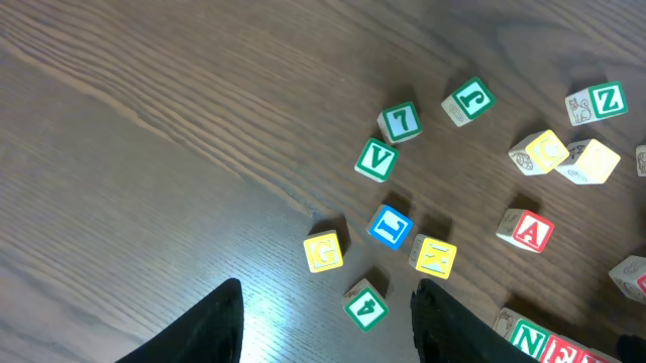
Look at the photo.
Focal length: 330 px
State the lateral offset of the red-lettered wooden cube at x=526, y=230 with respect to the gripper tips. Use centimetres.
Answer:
Around 17.8 centimetres right.
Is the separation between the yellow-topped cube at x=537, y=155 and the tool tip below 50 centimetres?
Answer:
yes
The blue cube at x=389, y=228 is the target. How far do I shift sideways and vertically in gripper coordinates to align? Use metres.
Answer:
The sideways and vertical offset from the gripper's axis to the blue cube at x=389, y=228 is 0.057 metres right and 0.092 metres down.
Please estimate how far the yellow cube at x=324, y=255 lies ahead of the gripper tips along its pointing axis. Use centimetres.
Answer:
It's 16.1 centimetres.
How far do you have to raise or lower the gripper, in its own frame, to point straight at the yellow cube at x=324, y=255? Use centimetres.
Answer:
In gripper coordinates, the vertical correction needed to align with the yellow cube at x=324, y=255 is 11.4 centimetres down.
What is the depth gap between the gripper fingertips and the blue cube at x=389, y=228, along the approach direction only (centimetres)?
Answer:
Estimated 17.2 centimetres.
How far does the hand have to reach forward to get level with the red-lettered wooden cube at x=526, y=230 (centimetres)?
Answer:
16.9 centimetres forward.
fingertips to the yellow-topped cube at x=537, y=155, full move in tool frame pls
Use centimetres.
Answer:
It's 18.9 centimetres right, 3.4 centimetres down and 20.0 centimetres forward in the gripper's frame.
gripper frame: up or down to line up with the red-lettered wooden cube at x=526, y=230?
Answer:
You'd move down.
